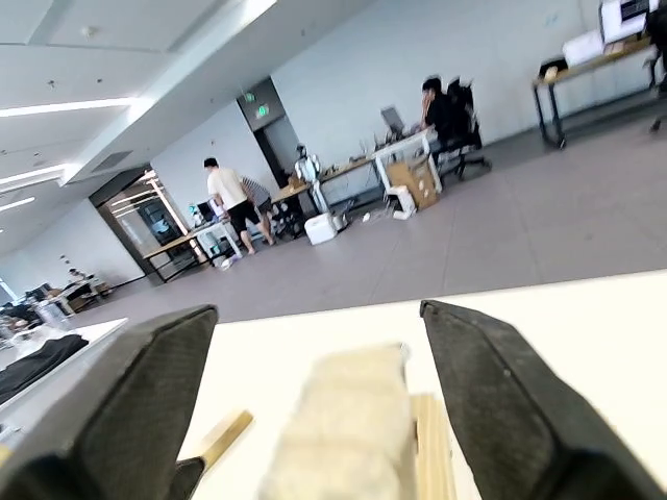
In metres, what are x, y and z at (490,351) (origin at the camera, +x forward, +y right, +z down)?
(0.065, 0.034, 0.015)

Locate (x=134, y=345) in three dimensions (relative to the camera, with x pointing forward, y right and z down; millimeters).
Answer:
(67, -41, 14)

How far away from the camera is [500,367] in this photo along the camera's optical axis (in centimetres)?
6.2

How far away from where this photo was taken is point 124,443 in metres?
0.060

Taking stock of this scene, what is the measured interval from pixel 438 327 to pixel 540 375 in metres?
0.032

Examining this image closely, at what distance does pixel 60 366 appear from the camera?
1144 millimetres

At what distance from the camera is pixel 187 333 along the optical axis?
0.081 meters

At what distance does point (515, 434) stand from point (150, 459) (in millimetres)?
72

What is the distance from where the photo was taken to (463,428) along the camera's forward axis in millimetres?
78

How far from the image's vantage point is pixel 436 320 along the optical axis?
9.1cm

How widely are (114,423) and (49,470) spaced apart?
0.011 meters

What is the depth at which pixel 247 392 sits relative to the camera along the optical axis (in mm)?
506

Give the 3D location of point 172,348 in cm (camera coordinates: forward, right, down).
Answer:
(7.4, -3.6, 1.6)

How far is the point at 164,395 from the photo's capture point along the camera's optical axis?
70mm

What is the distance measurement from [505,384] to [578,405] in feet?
0.037

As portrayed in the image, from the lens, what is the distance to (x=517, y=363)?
6.1cm
